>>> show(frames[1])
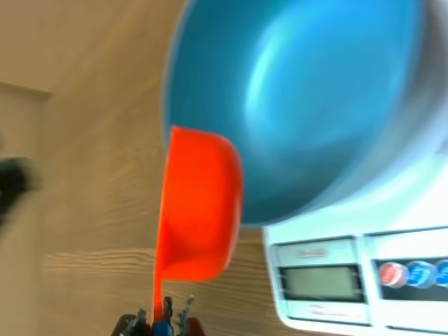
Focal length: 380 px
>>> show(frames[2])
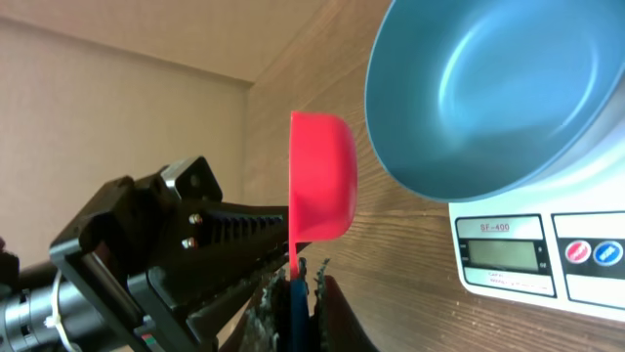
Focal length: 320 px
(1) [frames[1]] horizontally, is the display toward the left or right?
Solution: right
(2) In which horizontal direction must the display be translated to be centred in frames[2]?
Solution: left
